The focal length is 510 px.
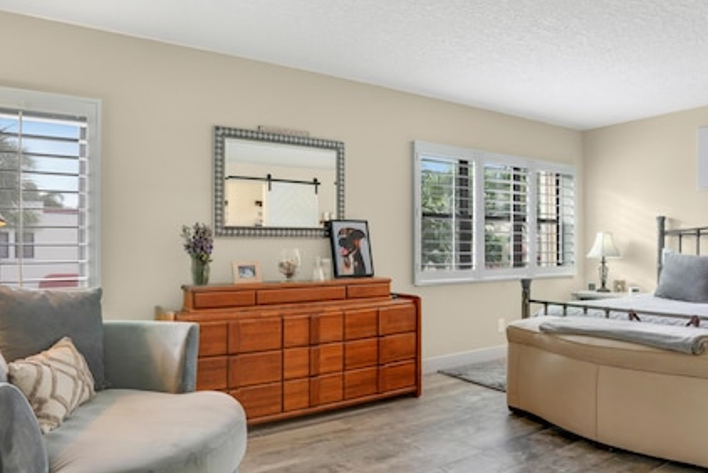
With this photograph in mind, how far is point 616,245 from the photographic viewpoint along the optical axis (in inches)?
226

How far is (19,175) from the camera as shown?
2879mm

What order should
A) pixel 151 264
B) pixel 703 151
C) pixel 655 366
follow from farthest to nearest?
pixel 703 151 > pixel 151 264 > pixel 655 366

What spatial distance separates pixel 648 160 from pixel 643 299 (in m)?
1.74

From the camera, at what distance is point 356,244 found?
13.6 feet

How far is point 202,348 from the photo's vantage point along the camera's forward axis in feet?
9.91

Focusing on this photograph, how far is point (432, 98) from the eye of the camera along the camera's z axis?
4.77m

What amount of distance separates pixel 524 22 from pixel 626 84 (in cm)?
174

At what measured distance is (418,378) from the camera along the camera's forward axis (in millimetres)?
3938

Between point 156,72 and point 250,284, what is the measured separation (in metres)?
1.53

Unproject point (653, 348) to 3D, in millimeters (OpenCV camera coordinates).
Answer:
(1607, 602, 2827)

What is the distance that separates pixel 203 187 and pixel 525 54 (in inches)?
96.6

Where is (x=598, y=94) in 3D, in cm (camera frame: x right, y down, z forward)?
(216, -126, 467)

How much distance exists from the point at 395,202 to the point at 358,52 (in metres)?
1.36

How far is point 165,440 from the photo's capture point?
1.75 m

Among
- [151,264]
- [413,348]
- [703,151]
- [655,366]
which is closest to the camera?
[655,366]

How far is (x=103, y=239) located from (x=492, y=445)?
2655mm

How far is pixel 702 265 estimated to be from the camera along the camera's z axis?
4440 millimetres

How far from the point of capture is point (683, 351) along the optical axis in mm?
2689

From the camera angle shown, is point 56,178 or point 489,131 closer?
point 56,178

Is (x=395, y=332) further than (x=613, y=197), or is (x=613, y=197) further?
(x=613, y=197)

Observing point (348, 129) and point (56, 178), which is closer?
point (56, 178)

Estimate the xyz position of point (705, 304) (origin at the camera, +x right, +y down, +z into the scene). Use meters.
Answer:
(2.80, 0.54, 4.21)
